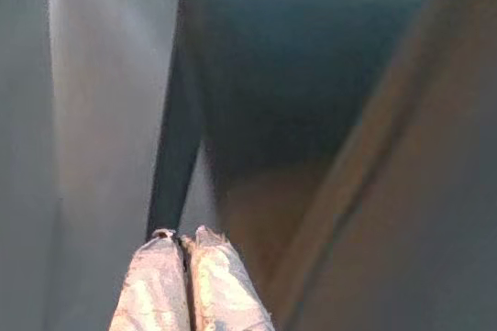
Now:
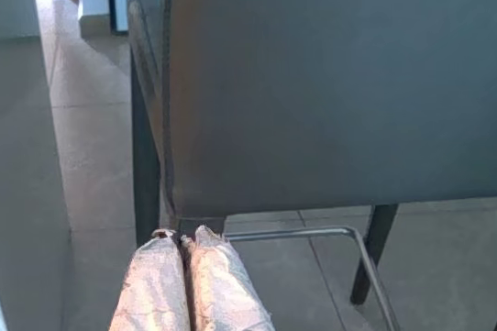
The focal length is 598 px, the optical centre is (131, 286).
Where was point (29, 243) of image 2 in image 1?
[21, 274]
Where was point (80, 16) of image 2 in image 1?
out of view
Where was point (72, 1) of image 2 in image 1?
out of view
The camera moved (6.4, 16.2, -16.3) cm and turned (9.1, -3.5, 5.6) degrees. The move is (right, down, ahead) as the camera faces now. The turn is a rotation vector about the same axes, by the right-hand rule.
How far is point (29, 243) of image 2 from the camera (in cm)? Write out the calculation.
Match in image 1: (21, 274)
Lens distortion: small
Corrected for the turn = (21, 274) rotated by (-9.1, 3.5, -5.6) degrees = (61, 378)
Disparity in y = 378 − 243 = 135 px
Pixels from centre = 378 − 286 = 92 px
Depth = (focal length × move down − pixels from centre × move ahead) / disparity = (598 × 16.2 − 92 × (-16.3)) / 135 = (9687.6 − (-1499.6)) / 135 = 11187.2 / 135 = 82.9 cm
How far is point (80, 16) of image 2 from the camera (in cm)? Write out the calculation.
Match in image 1: out of view, so can't triangulate
Estimated depth ≈ 216.8 cm
